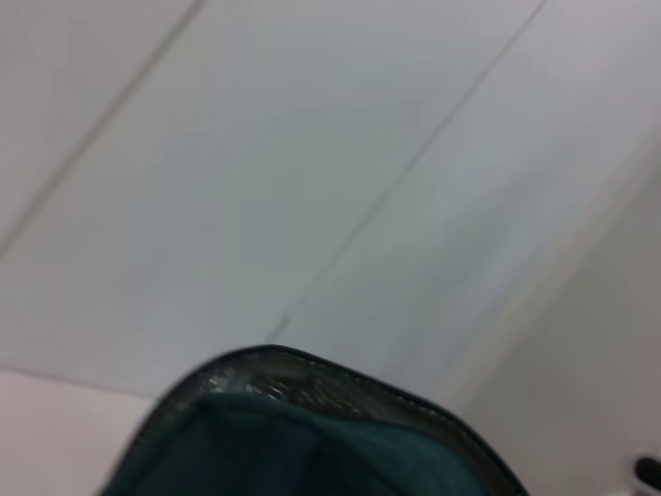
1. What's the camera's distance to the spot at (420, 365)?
Estimated at 126.5 cm.
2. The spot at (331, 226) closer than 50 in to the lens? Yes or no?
Yes
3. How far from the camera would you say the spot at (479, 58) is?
73.0 cm, roughly.
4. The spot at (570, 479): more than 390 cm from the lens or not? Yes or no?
No
